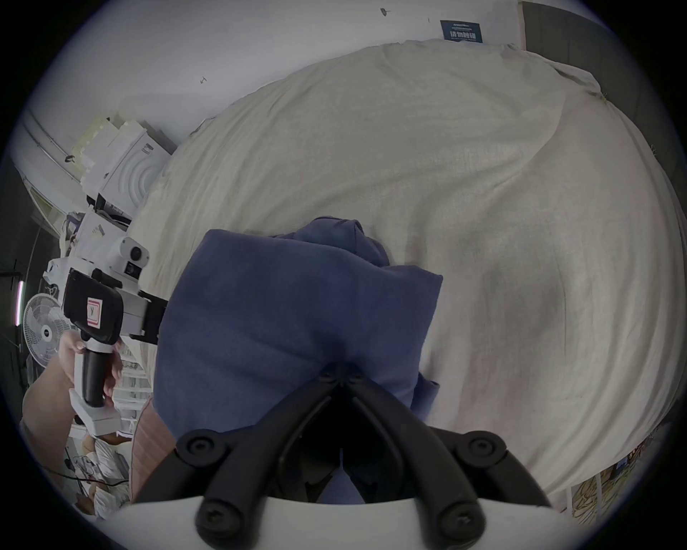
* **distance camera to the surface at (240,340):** 120 mm
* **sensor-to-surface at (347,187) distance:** 165 mm
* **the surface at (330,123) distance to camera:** 216 mm
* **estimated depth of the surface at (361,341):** 107 mm
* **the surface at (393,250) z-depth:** 132 mm
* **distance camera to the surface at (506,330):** 92 mm
